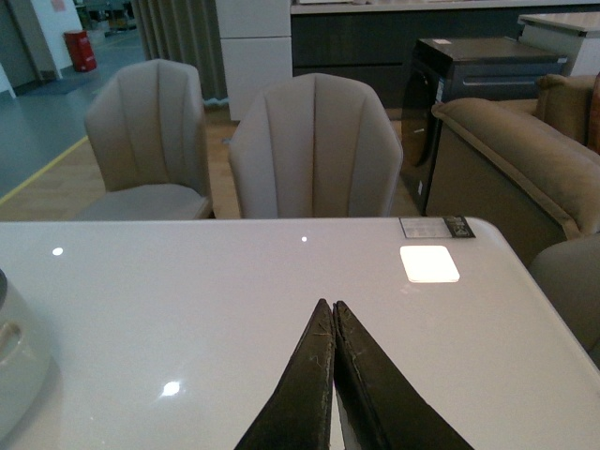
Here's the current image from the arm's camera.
Input: i need the depth for the point at x=68, y=338
Give it in millimeters. Just the number.
Output: 525
Input: How far into the scene is the point at x=547, y=63, counting from the camera, in millimeters? Just the number.
Output: 1676
Input: Can you tell how far the point at x=586, y=414 is from the camera, in millimeters? Just the number.
Output: 441
